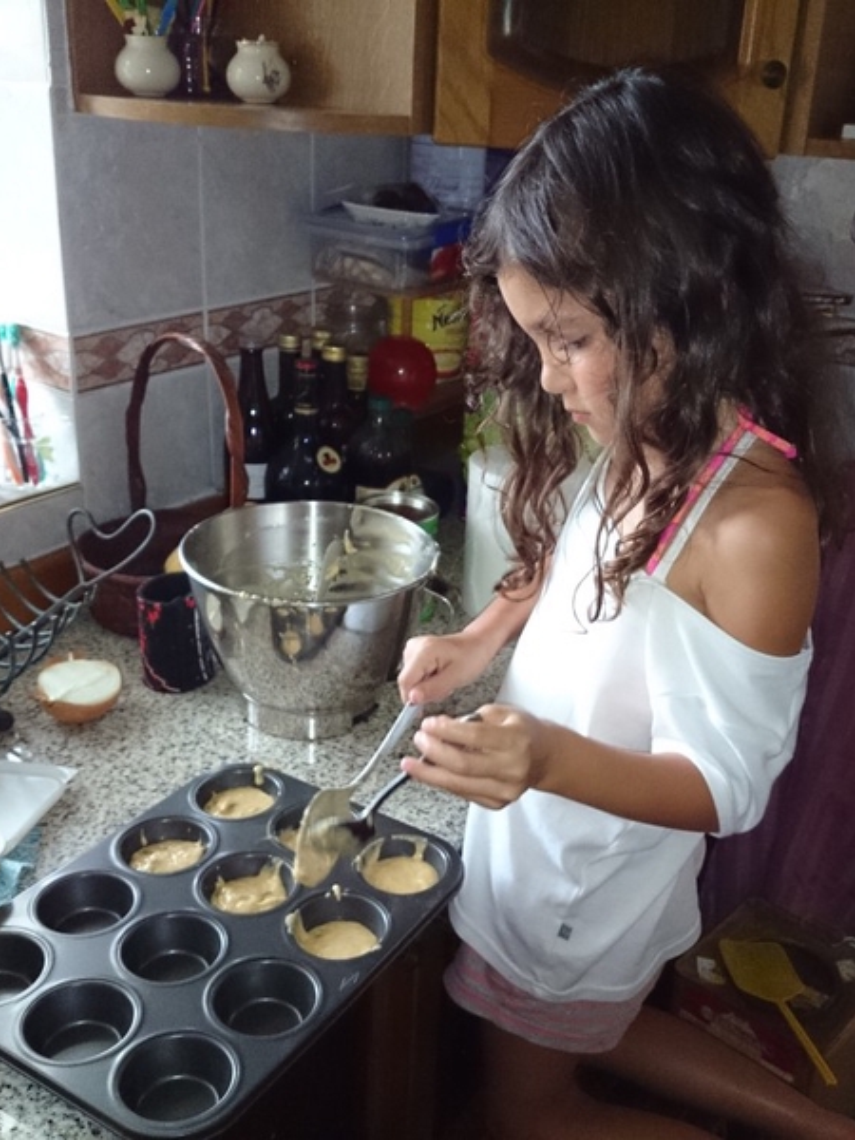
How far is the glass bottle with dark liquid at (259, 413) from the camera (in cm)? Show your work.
Edges: (248, 344), (263, 497)
Real size ≈ 18.2 cm
Size in pixels = √((263 - 248)² + (497 - 344)²) = 154 px
Focal length ≈ 1160 px
Distance = focal length × real size / size in pixels = 1160 × 18.2 / 154 = 137.1 cm
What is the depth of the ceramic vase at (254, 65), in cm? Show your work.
Edges: (263, 34), (263, 105)
Real size ≈ 6.4 cm
Size in pixels = 105 - 34 = 71 px
Distance = focal length × real size / size in pixels = 1160 × 6.4 / 71 = 104.6 cm
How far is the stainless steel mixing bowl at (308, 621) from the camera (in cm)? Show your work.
Edges: (176, 550), (438, 550)
Real size ≈ 24.6 cm
Size in pixels = 438 - 176 = 262 px
Distance = focal length × real size / size in pixels = 1160 × 24.6 / 262 = 108.9 cm
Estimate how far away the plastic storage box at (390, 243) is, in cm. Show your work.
Edges: (309, 244), (461, 255)
Real size ≈ 19.3 cm
Size in pixels = √((461 - 309)² + (255 - 244)²) = 152 px
Distance = focal length × real size / size in pixels = 1160 × 19.3 / 152 = 147.3 cm
